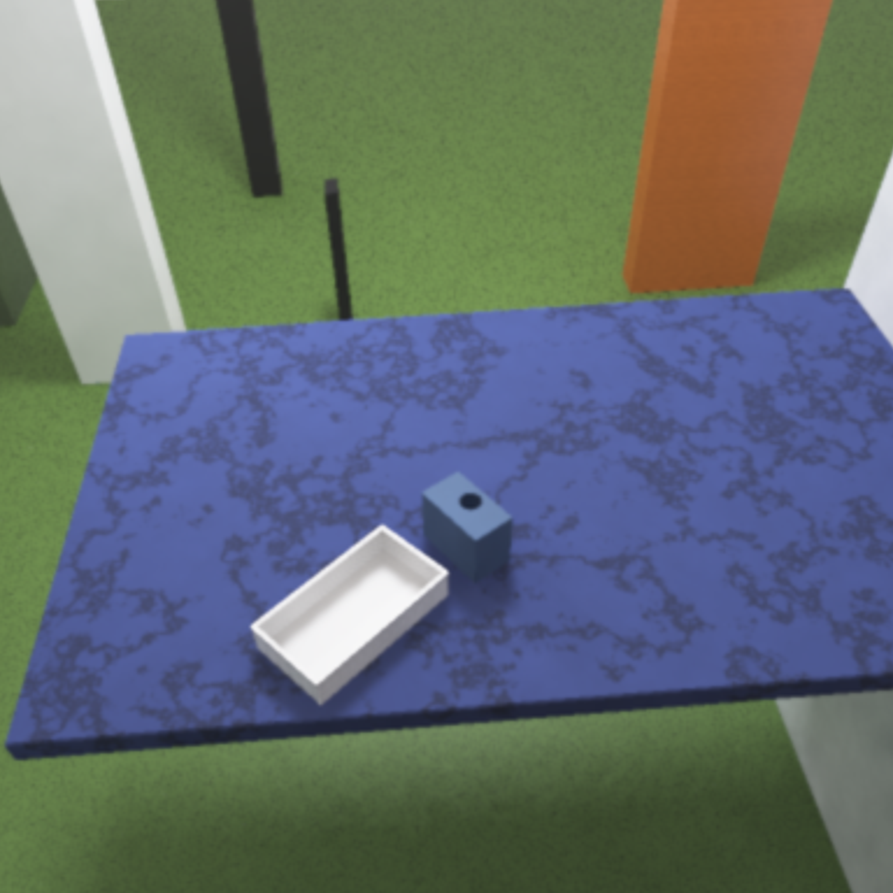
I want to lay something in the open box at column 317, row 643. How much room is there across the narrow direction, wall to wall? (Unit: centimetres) 8.2 cm
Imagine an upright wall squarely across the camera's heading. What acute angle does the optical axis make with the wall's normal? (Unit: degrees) 42 deg
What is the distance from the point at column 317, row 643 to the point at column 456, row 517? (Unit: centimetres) 17.5 cm
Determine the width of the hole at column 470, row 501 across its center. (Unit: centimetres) 2.3 cm
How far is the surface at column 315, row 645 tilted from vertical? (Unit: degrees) 90 deg
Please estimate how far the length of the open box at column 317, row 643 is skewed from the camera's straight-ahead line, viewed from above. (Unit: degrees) 43 deg
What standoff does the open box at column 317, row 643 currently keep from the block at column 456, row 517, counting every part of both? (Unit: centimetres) 2.8 cm
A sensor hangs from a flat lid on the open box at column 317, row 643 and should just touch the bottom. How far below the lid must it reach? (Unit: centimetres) 3.1 cm
